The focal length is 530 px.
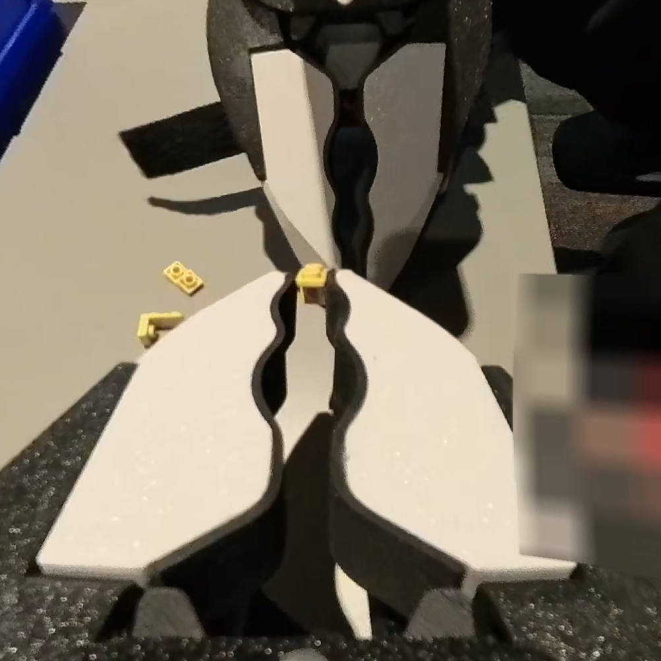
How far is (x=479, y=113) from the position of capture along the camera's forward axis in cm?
27.1

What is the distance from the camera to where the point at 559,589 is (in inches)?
2.47

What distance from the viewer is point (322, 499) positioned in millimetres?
172

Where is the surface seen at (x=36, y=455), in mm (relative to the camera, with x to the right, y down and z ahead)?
(-42, 18, 76)

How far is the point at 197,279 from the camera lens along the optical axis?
0.22 meters

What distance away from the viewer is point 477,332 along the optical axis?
205mm

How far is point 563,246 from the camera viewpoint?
0.39 m

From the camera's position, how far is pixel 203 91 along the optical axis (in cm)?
29.5

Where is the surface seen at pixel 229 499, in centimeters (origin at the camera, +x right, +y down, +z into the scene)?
(-1.3, 2.2, 7.1)

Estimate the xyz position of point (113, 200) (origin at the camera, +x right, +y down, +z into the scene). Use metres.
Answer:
(-0.104, -0.063, 0.250)

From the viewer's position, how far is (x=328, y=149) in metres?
0.19

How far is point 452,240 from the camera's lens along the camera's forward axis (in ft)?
0.75
